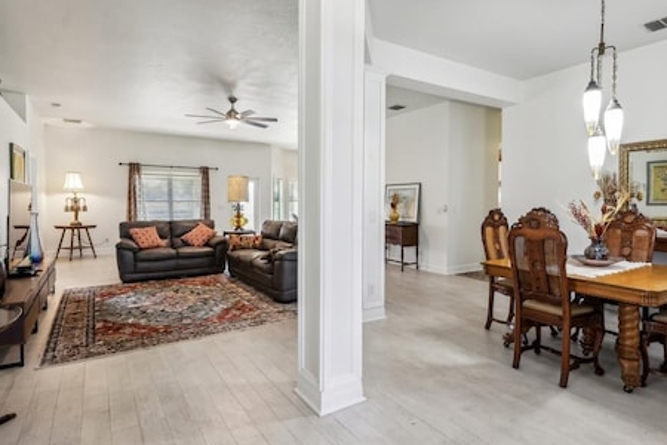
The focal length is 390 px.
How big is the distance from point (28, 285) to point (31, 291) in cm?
23

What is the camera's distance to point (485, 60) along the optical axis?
4377mm

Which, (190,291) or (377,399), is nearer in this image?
(377,399)

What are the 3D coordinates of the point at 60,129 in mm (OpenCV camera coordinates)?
(-5572, -1902, 7769)

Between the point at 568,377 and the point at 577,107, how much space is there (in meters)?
3.33

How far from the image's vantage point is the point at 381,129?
155 inches

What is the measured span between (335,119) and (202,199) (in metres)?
7.79

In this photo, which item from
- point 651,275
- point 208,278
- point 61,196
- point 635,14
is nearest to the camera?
point 651,275

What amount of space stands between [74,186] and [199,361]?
649cm

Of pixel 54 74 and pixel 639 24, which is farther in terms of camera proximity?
pixel 54 74

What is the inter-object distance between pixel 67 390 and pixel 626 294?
11.0 feet

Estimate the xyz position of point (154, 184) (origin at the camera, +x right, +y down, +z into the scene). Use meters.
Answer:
(-4.04, -0.88, 8.77)

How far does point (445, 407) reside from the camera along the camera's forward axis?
232 cm

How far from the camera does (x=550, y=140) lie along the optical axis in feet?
16.1

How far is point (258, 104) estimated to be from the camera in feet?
20.1

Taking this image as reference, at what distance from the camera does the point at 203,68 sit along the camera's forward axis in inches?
174

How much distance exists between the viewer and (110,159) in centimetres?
823

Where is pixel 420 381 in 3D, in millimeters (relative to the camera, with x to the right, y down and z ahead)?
(550, 1010, 2621)

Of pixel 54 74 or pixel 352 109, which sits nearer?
pixel 352 109

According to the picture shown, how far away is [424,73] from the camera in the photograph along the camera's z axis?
421 cm

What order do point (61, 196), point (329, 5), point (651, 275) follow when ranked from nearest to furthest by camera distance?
point (329, 5), point (651, 275), point (61, 196)

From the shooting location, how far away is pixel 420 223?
21.9ft

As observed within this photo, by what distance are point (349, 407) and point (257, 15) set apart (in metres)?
3.00
